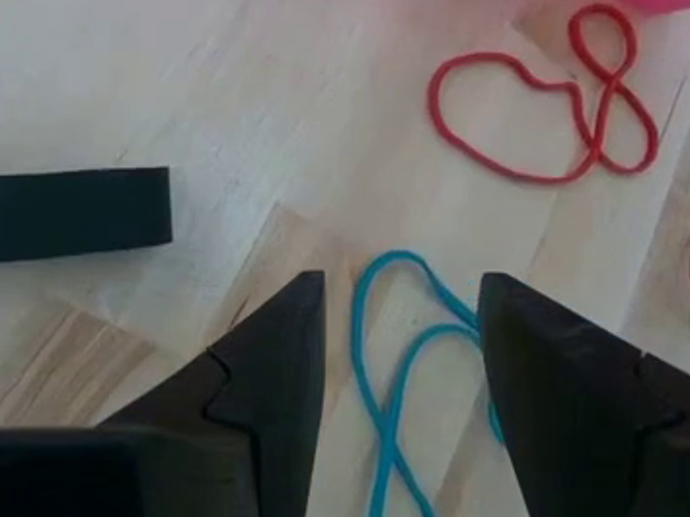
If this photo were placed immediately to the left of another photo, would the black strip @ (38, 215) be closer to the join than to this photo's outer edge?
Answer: no
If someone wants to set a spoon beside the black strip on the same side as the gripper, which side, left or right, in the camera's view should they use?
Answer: right
